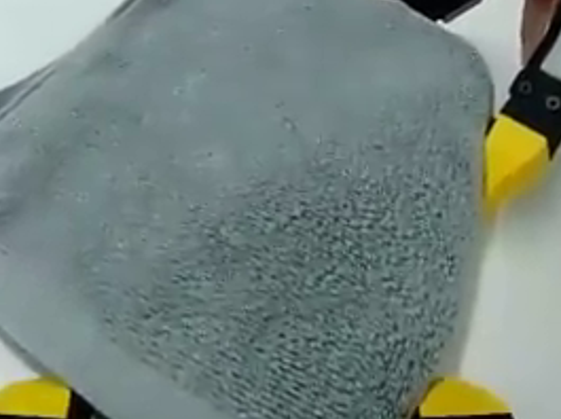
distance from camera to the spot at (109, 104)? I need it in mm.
approx. 146 mm
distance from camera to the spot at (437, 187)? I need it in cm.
approx. 13.0 cm
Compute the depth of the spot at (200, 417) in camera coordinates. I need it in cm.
approx. 9.4 cm
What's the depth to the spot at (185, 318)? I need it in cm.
approx. 10.6 cm
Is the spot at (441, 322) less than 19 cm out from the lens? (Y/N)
Y
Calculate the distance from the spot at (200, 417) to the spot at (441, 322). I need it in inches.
approx. 2.5 in
